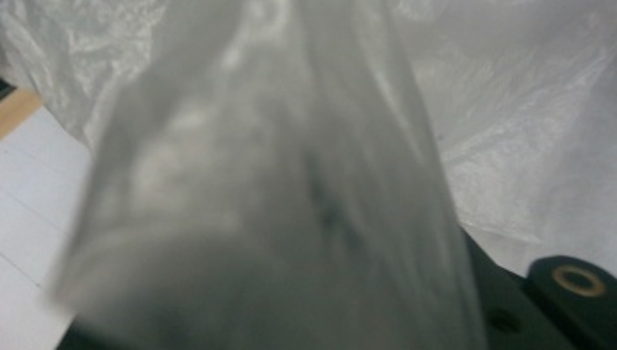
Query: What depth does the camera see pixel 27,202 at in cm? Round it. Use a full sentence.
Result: The z-distance from the camera to pixel 27,202 is 26cm.
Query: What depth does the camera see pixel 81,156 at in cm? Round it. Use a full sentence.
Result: The z-distance from the camera to pixel 81,156 is 27cm.
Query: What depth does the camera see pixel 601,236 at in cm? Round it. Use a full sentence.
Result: The z-distance from the camera to pixel 601,236 is 17cm.
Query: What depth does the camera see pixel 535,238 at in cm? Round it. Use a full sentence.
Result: The z-distance from the camera to pixel 535,238 is 17cm.
